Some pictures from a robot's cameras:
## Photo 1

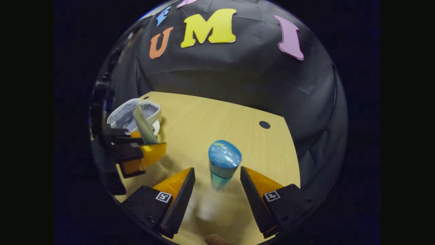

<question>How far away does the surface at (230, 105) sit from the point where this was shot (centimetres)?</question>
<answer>61.0 centimeters.</answer>
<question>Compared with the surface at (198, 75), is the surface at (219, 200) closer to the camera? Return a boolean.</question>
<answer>True</answer>
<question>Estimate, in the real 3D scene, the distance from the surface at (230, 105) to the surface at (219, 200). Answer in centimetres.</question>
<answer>53.4 centimeters.</answer>
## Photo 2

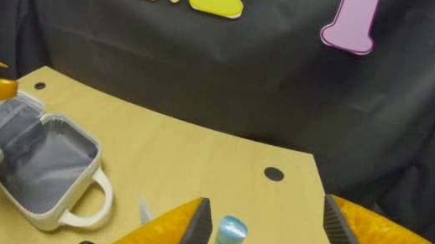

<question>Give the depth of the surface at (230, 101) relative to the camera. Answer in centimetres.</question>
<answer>79.7 centimeters.</answer>
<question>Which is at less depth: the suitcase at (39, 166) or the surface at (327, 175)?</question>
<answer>The suitcase at (39, 166).</answer>
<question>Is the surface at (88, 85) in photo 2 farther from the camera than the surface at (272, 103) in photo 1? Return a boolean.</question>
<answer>True</answer>
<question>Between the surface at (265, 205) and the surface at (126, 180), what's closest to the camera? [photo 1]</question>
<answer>The surface at (265, 205).</answer>
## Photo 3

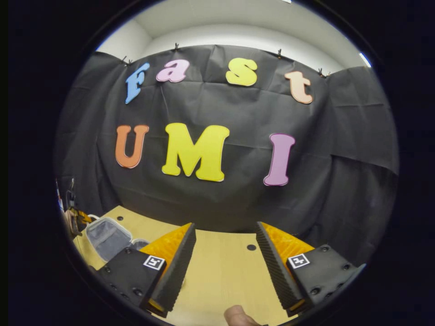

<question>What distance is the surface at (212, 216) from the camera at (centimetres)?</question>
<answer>78.9 centimeters.</answer>
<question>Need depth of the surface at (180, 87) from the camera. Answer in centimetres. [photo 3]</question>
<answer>75.3 centimeters.</answer>
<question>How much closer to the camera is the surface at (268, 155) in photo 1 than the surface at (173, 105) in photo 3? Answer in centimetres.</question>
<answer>42.8 centimeters.</answer>
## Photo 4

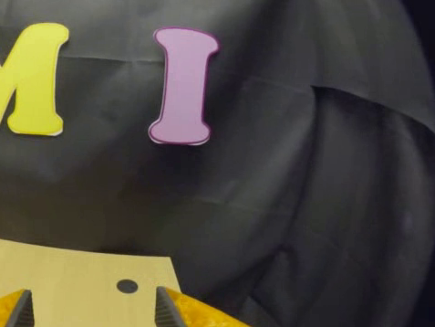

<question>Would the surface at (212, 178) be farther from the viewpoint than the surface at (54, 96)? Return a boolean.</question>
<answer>True</answer>
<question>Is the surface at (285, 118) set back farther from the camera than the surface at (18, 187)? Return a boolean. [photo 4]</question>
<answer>True</answer>
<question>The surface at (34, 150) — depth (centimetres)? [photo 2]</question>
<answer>52.0 centimeters.</answer>
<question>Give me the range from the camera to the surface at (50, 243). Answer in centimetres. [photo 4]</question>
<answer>72.3 centimeters.</answer>
